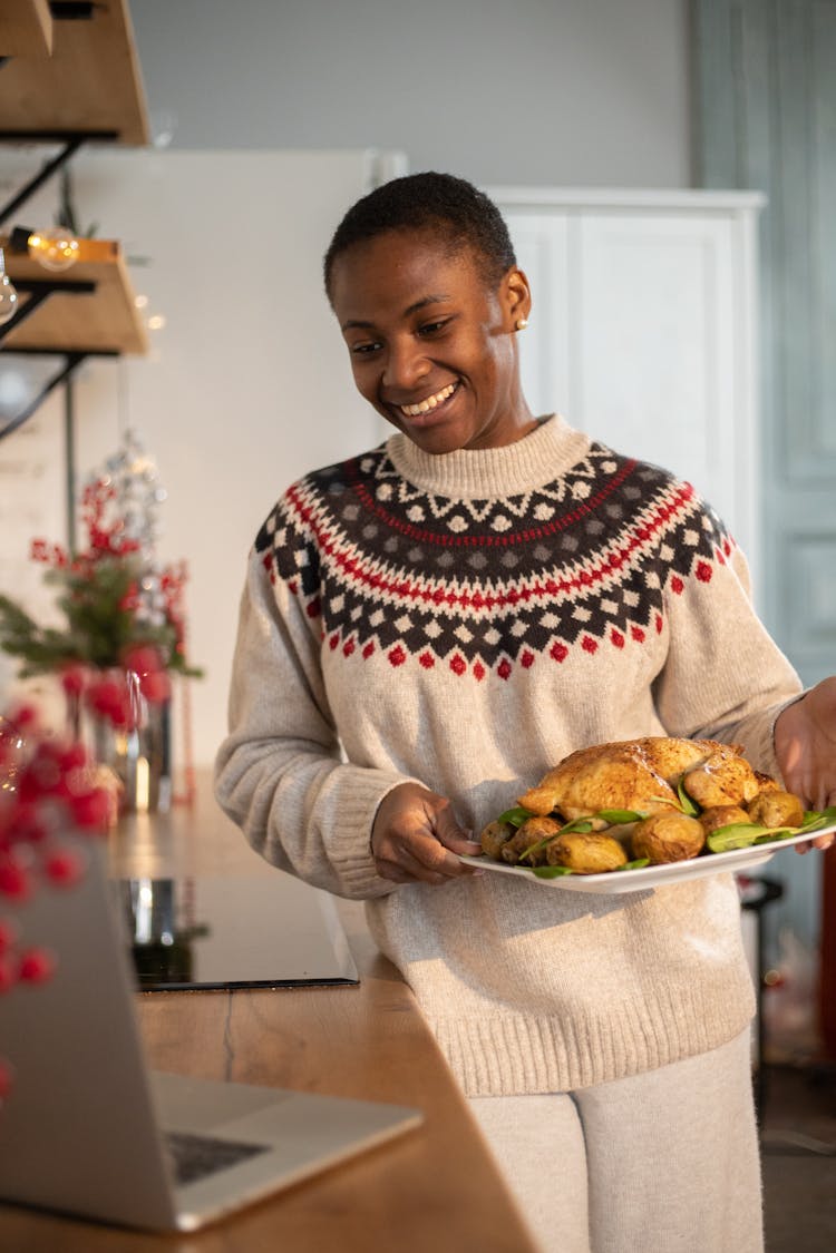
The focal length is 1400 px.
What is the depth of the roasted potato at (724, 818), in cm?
96.3
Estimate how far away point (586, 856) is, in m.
0.896
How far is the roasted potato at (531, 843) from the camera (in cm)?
94.3
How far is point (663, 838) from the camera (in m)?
0.918
